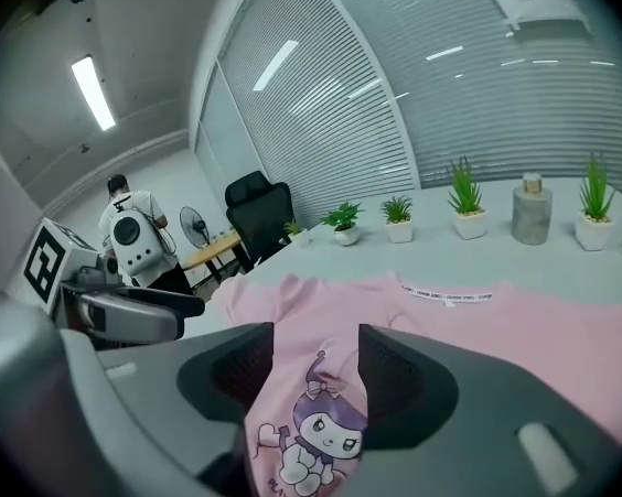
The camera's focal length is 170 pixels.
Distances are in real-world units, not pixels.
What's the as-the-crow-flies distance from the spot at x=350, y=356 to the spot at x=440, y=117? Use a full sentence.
The direct distance between the spot at x=350, y=356 and the spot at x=440, y=117 works out to 764 mm.

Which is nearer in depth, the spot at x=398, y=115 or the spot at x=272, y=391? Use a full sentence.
Between the spot at x=398, y=115 and the spot at x=272, y=391, the one closer to the camera is the spot at x=272, y=391.

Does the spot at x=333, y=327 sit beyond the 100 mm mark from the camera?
Yes.

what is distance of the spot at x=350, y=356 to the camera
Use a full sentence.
The spot at x=350, y=356 appears at a camera distance of 149 mm.

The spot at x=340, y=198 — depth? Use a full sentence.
Judging by eye, the spot at x=340, y=198 is 960 mm from the camera.

